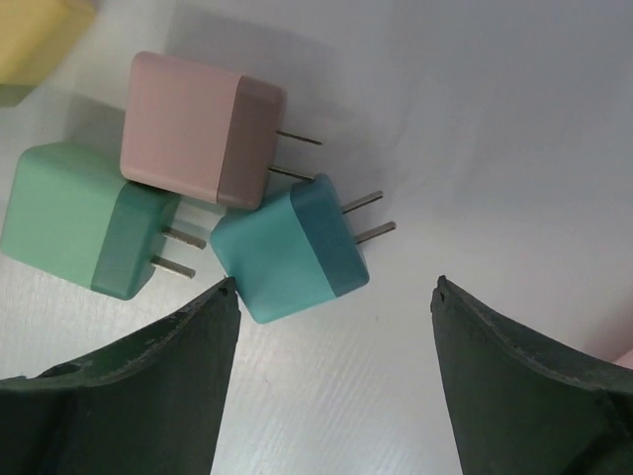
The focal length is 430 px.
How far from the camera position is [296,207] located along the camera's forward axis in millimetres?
142

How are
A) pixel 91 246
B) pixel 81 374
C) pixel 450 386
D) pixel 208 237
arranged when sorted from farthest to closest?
pixel 208 237 > pixel 91 246 > pixel 450 386 > pixel 81 374

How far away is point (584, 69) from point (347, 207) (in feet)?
0.34

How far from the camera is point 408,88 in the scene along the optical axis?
0.509 ft

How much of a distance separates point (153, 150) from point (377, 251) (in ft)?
0.30

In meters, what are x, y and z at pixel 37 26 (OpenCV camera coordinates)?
(-0.079, -0.060, 0.124)

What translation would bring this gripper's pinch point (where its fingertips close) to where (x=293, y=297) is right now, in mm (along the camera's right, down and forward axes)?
(-15, 4, 4)

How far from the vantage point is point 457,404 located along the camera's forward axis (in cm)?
11.5

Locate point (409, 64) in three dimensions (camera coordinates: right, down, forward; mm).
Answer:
(34, -63, 152)

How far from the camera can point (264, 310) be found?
6.15 inches

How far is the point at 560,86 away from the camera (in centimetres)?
15.6

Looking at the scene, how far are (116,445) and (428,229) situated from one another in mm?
136

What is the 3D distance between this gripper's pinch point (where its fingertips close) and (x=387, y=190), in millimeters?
45

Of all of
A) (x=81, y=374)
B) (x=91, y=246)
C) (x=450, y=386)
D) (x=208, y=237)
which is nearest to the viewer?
(x=81, y=374)

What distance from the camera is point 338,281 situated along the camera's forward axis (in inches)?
5.91

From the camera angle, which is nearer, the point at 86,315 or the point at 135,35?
the point at 135,35

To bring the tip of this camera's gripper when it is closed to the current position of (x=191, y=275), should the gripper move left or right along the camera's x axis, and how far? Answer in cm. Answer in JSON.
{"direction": "left", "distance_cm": 5.7}

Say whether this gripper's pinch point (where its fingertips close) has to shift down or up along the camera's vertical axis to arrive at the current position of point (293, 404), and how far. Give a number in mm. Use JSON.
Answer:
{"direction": "down", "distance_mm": 61}

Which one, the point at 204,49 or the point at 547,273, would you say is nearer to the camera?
the point at 204,49

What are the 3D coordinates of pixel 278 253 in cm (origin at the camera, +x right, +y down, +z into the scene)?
(-1.3, 0.6, 14.7)

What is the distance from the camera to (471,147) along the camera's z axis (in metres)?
0.16

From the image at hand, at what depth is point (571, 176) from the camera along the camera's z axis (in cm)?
16.7

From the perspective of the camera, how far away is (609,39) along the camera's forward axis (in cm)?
15.1

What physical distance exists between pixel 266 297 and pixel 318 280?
20mm

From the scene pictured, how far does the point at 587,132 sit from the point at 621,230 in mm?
48

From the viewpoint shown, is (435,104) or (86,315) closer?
(435,104)

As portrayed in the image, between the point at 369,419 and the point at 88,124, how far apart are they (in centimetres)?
17.4
